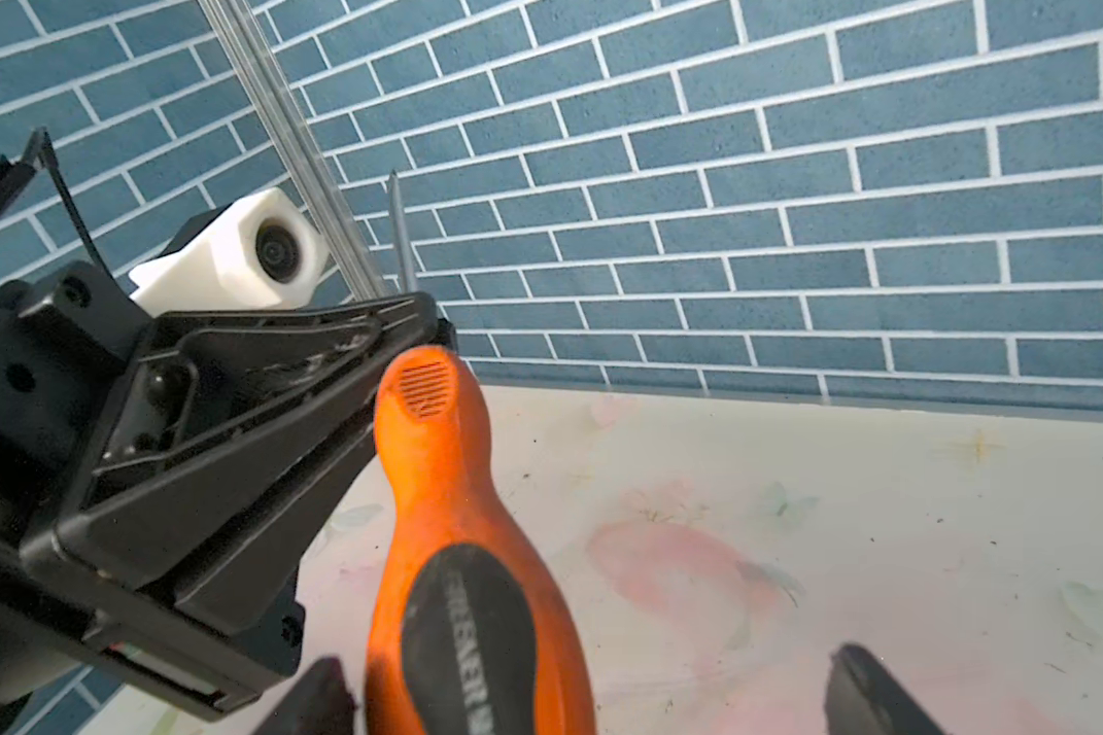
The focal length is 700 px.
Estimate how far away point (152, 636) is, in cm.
15.4
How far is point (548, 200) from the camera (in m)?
0.711
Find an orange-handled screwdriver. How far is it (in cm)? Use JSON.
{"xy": [440, 497], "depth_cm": 12.0}
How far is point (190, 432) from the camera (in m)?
0.164
